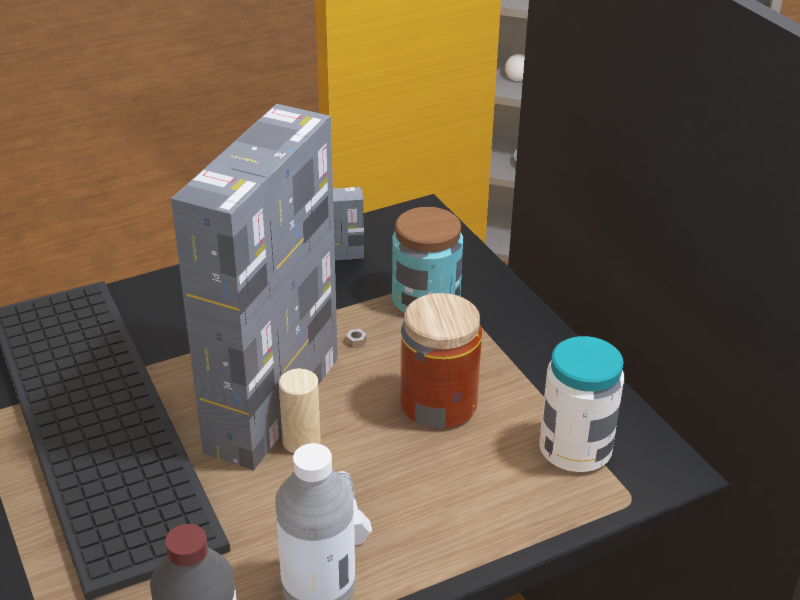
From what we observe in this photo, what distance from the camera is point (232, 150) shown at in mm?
1054

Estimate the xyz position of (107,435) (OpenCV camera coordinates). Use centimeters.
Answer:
(-28.4, 13.2, 116.4)

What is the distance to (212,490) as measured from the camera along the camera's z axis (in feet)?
3.71

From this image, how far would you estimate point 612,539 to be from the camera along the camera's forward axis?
109.9 centimetres

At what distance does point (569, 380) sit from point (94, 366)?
1.631ft

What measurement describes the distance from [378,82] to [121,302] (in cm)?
104.9

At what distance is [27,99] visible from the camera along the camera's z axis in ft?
11.02

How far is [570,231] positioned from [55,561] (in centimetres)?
77.4

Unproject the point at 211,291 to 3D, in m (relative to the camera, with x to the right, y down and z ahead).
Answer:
(-0.163, -0.007, 1.035)

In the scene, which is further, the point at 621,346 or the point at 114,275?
the point at 114,275

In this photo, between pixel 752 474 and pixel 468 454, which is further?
pixel 752 474

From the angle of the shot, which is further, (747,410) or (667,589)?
(667,589)

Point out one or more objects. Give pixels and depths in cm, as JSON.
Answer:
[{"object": "nut", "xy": [356, 338], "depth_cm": 131.4}, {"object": "bottle", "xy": [315, 529], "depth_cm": 95.4}]

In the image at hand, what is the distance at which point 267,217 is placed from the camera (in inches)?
40.88

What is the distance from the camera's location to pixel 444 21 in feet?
7.48

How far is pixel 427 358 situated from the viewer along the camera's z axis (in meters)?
1.14

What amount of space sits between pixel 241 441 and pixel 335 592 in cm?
19.4

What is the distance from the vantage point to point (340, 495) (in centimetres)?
96.3
